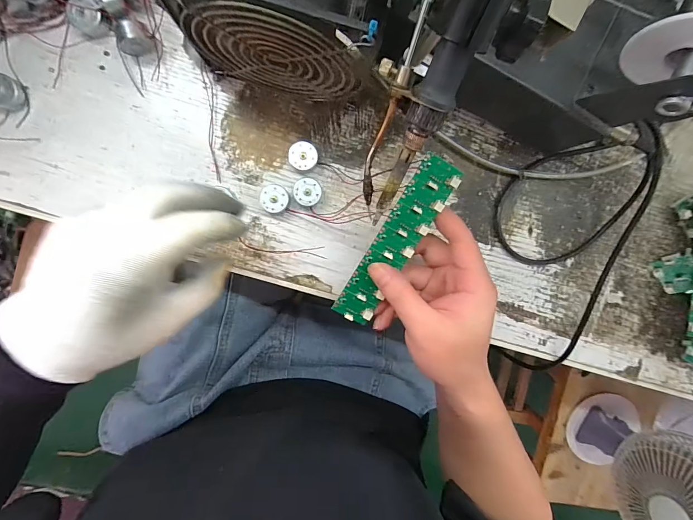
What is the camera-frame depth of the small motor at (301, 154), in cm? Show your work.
Edge pixels: (303, 140), (303, 171)
Physical span across the view ≈ 2.6 cm
Span in the image = 171 − 140 = 31 px
Focal length ≈ 340 px
Depth = focal length × physical span ÷ span in the image = 340 × 2.6 ÷ 31 = 28.5 cm
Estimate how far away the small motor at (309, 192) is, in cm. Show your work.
Edge pixels: (292, 192), (322, 192)
Physical span across the view ≈ 2.5 cm
Span in the image = 322 − 292 = 30 px
Depth = focal length × physical span ÷ span in the image = 340 × 2.5 ÷ 30 = 28.3 cm
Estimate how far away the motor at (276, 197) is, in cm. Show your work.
Edge pixels: (274, 184), (274, 214)
Physical span across the view ≈ 2.5 cm
Span in the image = 214 − 184 = 30 px
Depth = focal length × physical span ÷ span in the image = 340 × 2.5 ÷ 30 = 28.3 cm
